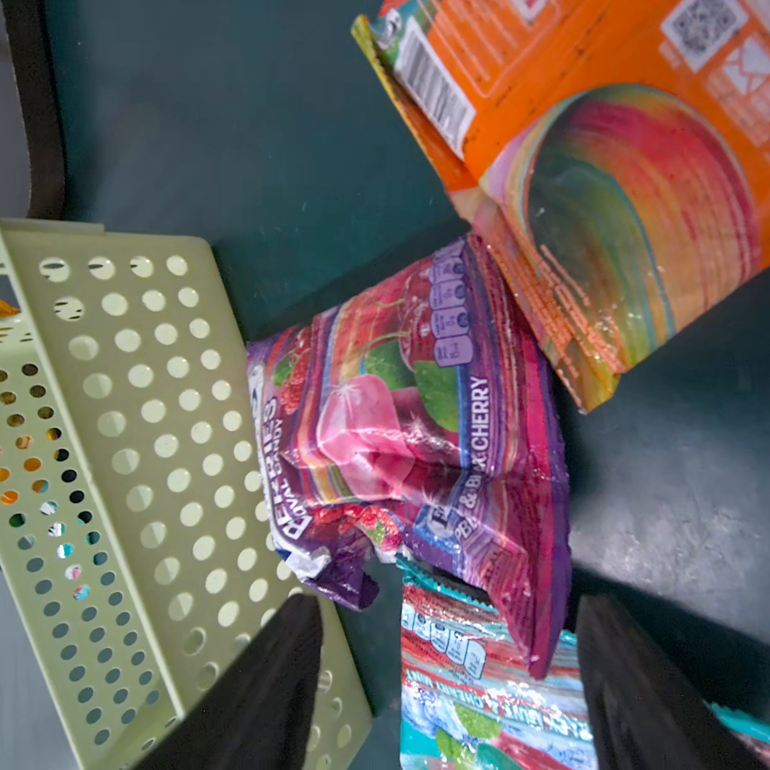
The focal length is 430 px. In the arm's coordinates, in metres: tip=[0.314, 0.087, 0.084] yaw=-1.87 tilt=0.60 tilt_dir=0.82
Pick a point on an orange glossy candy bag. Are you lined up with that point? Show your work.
Orange glossy candy bag: pixel (645, 187)
Spot straight below the gripper: (505, 543)
Gap right in the picture ≈ 0.026 m
Gap up in the picture ≈ 0.090 m
Picture right, in the arm's axes = (cos(yaw), sin(yaw)) = (cos(-1.87), sin(-1.87)) = (-0.295, -0.956)
Picture up, in the arm's axes = (-sin(yaw), cos(yaw)) = (0.956, -0.295)
Move = gap right × picture right + gap up × picture up = 0.026 × (-0.295, -0.956) + 0.090 × (0.956, -0.295) = (0.078, -0.051) m
Target = tip + move = (0.314, 0.087) + (0.078, -0.051) = (0.392, 0.036) m
Distance to move = √(0.078² + (-0.051)²) = 0.093 m
Lined up (within 0.02 m)? 0.093 ≥ 0.02, so no
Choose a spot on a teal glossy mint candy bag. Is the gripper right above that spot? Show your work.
Teal glossy mint candy bag: pixel (477, 679)
Spot straight below the gripper: (505, 543)
Gap right in the picture ≈ -0.018 m
Gap up in the picture ≈ -0.070 m
Picture right, in the arm's axes = (cos(yaw), sin(yaw)) = (cos(-1.87), sin(-1.87)) = (-0.295, -0.956)
Picture up, in the arm's axes = (-sin(yaw), cos(yaw)) = (0.956, -0.295)
Move = gap right × picture right + gap up × picture up = -0.018 × (-0.295, -0.956) + (-0.070) × (0.956, -0.295) = (-0.062, 0.038) m
Target = tip + move = (0.314, 0.087) + (-0.062, 0.038) = (0.252, 0.125) m
Distance to move = √((-0.062)² + 0.038²) = 0.073 m
Lined up (within 0.02 m)? 0.073 ≥ 0.02, so no
